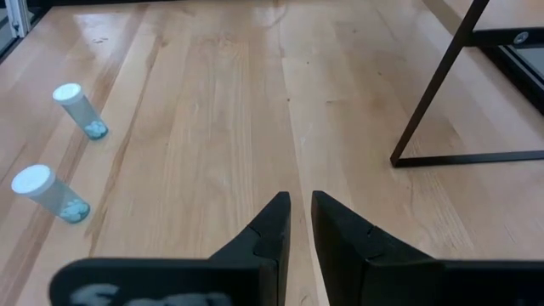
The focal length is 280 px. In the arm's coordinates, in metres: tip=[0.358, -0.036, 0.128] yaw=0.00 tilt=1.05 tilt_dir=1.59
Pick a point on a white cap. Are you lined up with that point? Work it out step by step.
White cap: pixel (32, 181)
Spot straight below the gripper: (292, 290)
Offset right in the image ~ -0.198 m
Offset up in the image ~ 0.062 m
Image right, in the arm's axes = (cos(yaw), sin(yaw)) = (cos(0.00), sin(0.00)) = (1.000, 0.000)
Image up, in the arm's axes = (-sin(yaw), cos(yaw)) = (0.000, 1.000)
Move = offset right * image right + offset up * image up = -0.198 * (1.000, 0.000) + 0.062 * (0.000, 1.000) = (-0.198, 0.062) m
New position = tip + move = (0.358, -0.036) + (-0.198, 0.062) = (0.160, 0.026) m
Length of the move = sqrt((-0.198)**2 + 0.062**2) = 0.207 m
Lined up (within 0.02 m)? 0.207 >= 0.02, so no
